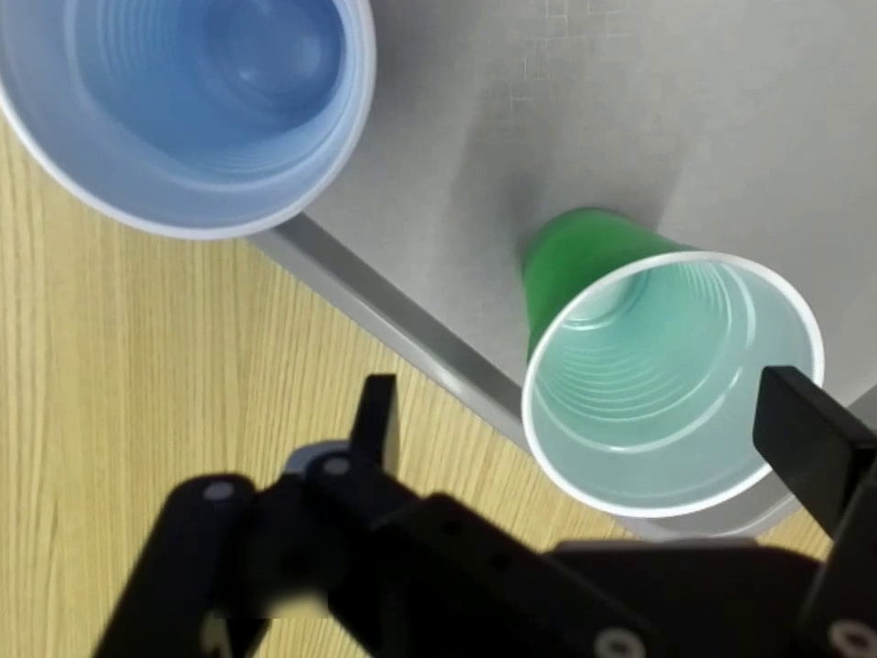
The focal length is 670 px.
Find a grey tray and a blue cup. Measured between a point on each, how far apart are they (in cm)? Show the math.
Grey tray: at (731, 119), depth ≈ 28.9 cm
Blue cup: at (178, 110), depth ≈ 23.7 cm
Offset across the image ≈ 21.7 cm
Depth offset = 28.9 - 23.7 = 5.2 cm
Straight-line distance = √(offset across the image² + depth offset²) = √(21.7² + 5.2²) = 22.3 cm
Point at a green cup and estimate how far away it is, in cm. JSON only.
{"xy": [658, 366], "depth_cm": 27.5}
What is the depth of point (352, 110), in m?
0.172
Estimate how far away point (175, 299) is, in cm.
31.3
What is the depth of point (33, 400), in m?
0.331
